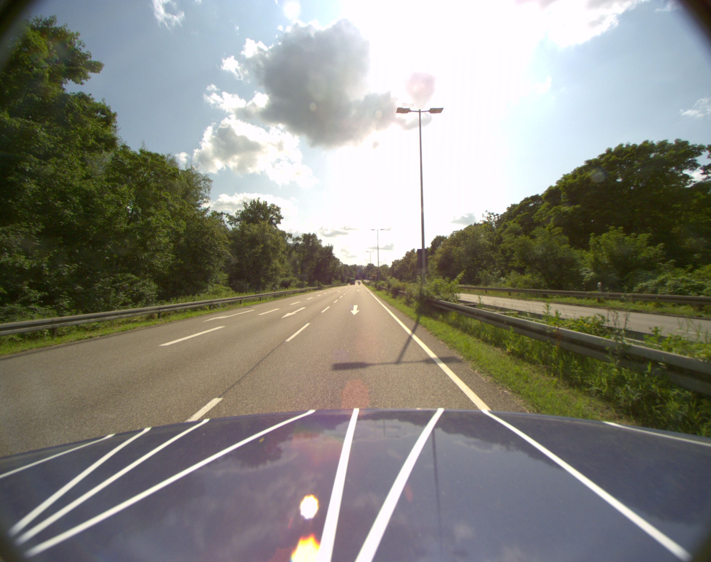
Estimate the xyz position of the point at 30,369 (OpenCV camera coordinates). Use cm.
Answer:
(-742, 195, 568)

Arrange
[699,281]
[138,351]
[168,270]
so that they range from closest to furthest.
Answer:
[138,351] → [699,281] → [168,270]

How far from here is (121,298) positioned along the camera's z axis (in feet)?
45.0

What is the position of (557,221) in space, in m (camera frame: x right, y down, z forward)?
(26.91, -8.35, 33.52)

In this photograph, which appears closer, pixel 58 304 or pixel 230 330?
pixel 230 330

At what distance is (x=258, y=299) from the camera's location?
79.0ft

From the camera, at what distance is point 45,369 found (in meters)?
5.60

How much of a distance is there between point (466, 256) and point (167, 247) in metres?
44.4

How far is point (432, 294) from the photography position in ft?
33.2

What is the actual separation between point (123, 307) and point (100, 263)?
10.4 ft

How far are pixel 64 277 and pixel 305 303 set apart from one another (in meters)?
13.4

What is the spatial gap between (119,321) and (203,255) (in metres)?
11.6

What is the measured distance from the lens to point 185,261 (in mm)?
19815

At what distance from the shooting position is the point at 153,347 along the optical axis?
7.27m

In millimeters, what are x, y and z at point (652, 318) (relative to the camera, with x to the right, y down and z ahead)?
(12230, 1444, 10338)

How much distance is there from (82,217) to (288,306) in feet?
38.9

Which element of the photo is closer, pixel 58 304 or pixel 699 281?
pixel 58 304

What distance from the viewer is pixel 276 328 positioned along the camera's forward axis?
372 inches

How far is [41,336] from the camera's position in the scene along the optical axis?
7.84 metres

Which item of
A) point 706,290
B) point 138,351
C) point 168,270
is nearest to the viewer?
point 138,351

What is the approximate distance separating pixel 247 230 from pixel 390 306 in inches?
911

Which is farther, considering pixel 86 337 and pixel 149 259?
pixel 149 259

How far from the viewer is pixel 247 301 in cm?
2275
